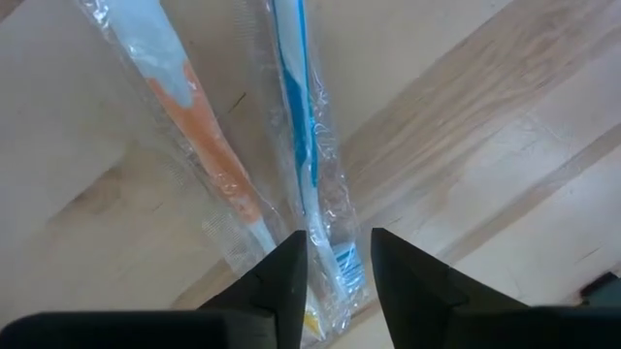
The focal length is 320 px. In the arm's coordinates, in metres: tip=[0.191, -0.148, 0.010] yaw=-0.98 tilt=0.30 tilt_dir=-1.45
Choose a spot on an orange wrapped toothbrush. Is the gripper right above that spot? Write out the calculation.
Orange wrapped toothbrush: pixel (199, 145)
Spot straight below the gripper: (323, 200)
Gap right in the image ≈ -0.043 m
Gap up in the image ≈ 0.029 m
Image right, in the arm's axes = (cos(yaw), sin(yaw)) = (cos(-0.98), sin(-0.98)) = (0.557, -0.830)
Image up, in the arm's axes = (-sin(yaw), cos(yaw)) = (0.830, 0.557)
Move = gap right × image right + gap up × image up = -0.043 × (0.557, -0.830) + 0.029 × (0.830, 0.557) = (0.000, 0.052) m
Target = tip + move = (0.191, -0.148) + (0.000, 0.052) = (0.191, -0.096) m
Distance to move = √(0.000² + 0.052²) = 0.052 m
Lined up (within 0.02 m)? 0.052 ≥ 0.02, so no
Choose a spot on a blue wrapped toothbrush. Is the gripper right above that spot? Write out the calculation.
Blue wrapped toothbrush: pixel (301, 145)
Spot straight below the gripper: (323, 200)
Gap right in the image ≈ -0.010 m
Gap up in the image ≈ 0.027 m
Image right, in the arm's axes = (cos(yaw), sin(yaw)) = (cos(-0.98), sin(-0.98)) = (0.557, -0.830)
Image up, in the arm's axes = (-sin(yaw), cos(yaw)) = (0.830, 0.557)
Move = gap right × image right + gap up × image up = -0.010 × (0.557, -0.830) + 0.027 × (0.830, 0.557) = (0.017, 0.023) m
Target = tip + move = (0.191, -0.148) + (0.017, 0.023) = (0.208, -0.125) m
Distance to move = √(0.017² + 0.023²) = 0.029 m
Lined up (within 0.02 m)? 0.029 ≥ 0.02, so no
